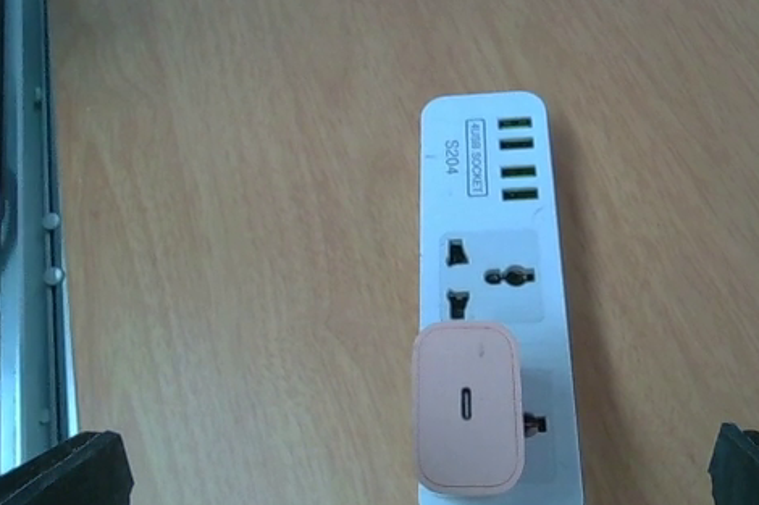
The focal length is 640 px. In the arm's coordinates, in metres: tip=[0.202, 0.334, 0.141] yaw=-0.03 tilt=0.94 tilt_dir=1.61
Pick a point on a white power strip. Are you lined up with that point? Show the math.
White power strip: pixel (491, 249)
Spot straight below the gripper: (444, 504)
Gap right in the picture ≈ 0.015 m
Gap up in the picture ≈ 0.087 m
Picture right, in the arm's axes = (cos(yaw), sin(yaw)) = (cos(-0.03), sin(-0.03)) = (1.000, -0.030)
Picture up, in the arm's axes = (-sin(yaw), cos(yaw)) = (0.030, 1.000)
Move = gap right × picture right + gap up × picture up = 0.015 × (1.000, -0.030) + 0.087 × (0.030, 1.000) = (0.018, 0.087) m
New position = tip + move = (0.202, 0.334) + (0.018, 0.087) = (0.220, 0.421) m
Length of the move = √(0.018² + 0.087²) = 0.089 m
Lined up (within 0.02 m)? 0.089 ≥ 0.02, so no
